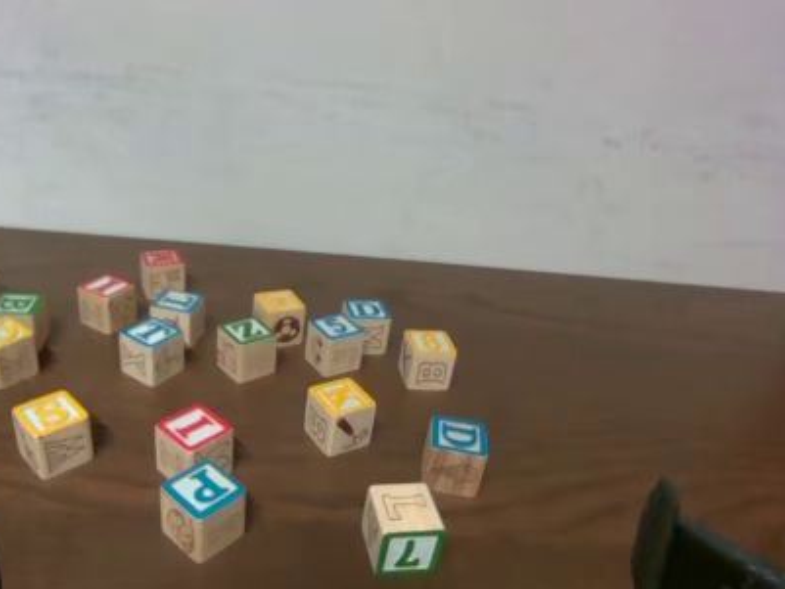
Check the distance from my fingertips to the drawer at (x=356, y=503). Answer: The camera can't see the drawer from here.
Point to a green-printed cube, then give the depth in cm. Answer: (x=402, y=525), 28.8 centimetres
